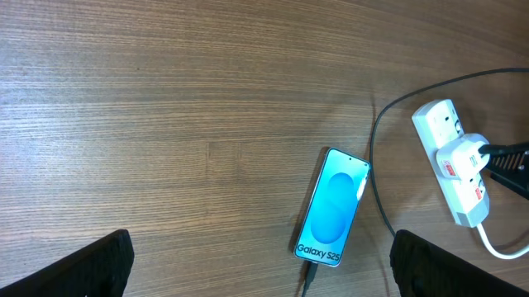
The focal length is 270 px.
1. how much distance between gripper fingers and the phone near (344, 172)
About 27.6 centimeters.
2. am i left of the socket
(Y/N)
Y.
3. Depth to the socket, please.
About 37.5 centimeters.
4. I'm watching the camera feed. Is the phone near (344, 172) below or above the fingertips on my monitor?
Above.
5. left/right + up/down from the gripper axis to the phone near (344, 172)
10.4 centimeters to the right, 11.0 centimeters down.
